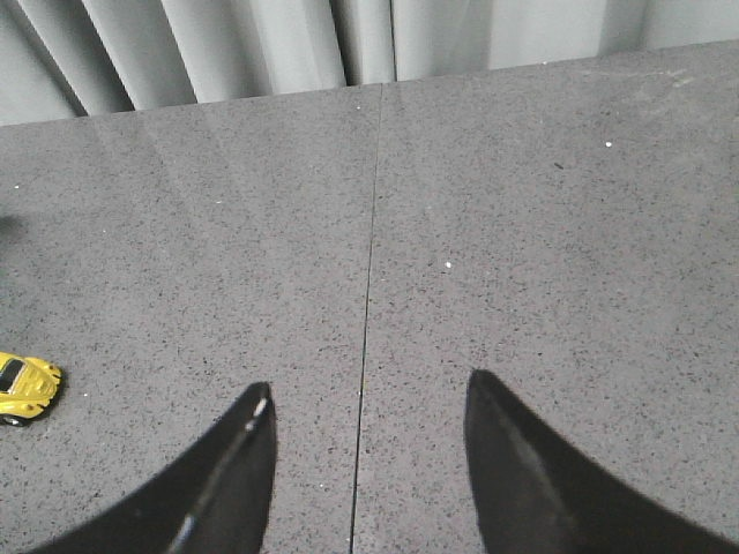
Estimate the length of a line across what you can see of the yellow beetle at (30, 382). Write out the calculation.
Actual size ~ 4.3 cm
Endpoints: (30, 358), (30, 418)
Size in pixels = 418 - 358 = 60 px
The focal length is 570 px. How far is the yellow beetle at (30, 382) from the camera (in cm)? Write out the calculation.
Distance from the camera = focal length * actual size / size in pixels = 570 * 4.3 / 60 = 40.9 cm
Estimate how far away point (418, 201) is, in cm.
50.9
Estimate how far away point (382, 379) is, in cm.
38.5
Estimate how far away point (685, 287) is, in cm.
40.0
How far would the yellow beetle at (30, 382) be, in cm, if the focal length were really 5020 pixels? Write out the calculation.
Distance from the camera = focal length * actual size / size in pixels = 5020 * 4.3 / 60 = 359.8 cm
